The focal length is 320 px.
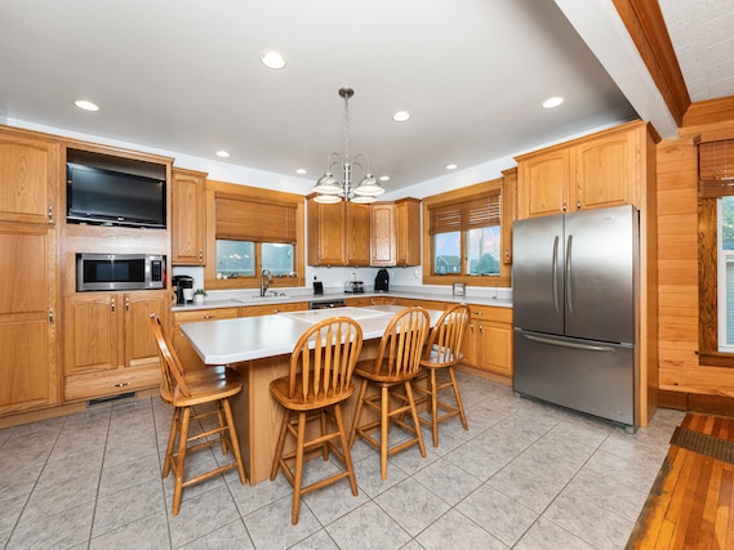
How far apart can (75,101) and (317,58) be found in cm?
211

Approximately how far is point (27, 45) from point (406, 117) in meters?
2.68

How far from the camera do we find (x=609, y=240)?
2.59 meters

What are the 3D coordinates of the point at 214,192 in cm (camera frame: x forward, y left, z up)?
(388, 191, 103)

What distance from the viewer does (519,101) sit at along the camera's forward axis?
8.75 ft

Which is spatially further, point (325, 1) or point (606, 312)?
point (606, 312)

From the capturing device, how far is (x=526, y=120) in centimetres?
303

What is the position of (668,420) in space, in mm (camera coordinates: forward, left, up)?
(2750, -2498, -1209)

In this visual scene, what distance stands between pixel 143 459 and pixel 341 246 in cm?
349

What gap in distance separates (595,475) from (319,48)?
10.3ft

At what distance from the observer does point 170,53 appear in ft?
6.49

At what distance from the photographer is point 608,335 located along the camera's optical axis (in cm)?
261

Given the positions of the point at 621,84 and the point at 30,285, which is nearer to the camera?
the point at 621,84

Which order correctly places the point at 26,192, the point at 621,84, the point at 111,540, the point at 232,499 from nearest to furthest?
the point at 111,540 < the point at 232,499 < the point at 621,84 < the point at 26,192

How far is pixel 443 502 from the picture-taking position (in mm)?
1739

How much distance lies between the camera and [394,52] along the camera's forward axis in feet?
6.71

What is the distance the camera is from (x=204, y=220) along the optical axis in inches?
144

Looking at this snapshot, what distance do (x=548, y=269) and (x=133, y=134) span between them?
14.0ft

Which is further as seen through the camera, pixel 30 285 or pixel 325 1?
pixel 30 285

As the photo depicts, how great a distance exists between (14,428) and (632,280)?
5.02m

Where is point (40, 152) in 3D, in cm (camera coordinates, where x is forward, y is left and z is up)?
(256, 277, 104)

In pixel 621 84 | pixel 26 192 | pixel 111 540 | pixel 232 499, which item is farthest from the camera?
pixel 26 192

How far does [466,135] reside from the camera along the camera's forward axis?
3.34m
